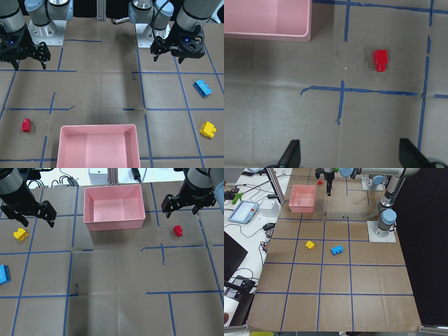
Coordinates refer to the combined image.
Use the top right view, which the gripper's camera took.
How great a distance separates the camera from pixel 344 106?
1.524ft

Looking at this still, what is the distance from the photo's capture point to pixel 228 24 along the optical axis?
17.26 inches

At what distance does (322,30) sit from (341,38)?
0.058 metres

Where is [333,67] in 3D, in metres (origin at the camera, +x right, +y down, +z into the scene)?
(-0.008, -0.045, 0.457)

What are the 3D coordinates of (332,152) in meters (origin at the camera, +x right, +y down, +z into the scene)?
(-0.012, 0.199, 0.471)

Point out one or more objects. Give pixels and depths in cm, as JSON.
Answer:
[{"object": "red block", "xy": [380, 59], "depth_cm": 42.7}]

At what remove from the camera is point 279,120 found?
1.512 feet

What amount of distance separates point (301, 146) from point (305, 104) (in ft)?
0.401

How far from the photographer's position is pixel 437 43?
0.463m

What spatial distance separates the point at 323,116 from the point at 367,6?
32.9 centimetres

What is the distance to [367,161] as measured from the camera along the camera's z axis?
0.476 metres

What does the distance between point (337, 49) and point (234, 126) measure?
14.33 inches

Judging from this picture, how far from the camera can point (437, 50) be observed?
18.28 inches

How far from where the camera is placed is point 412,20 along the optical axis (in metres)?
0.457

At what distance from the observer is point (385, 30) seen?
1.497 feet
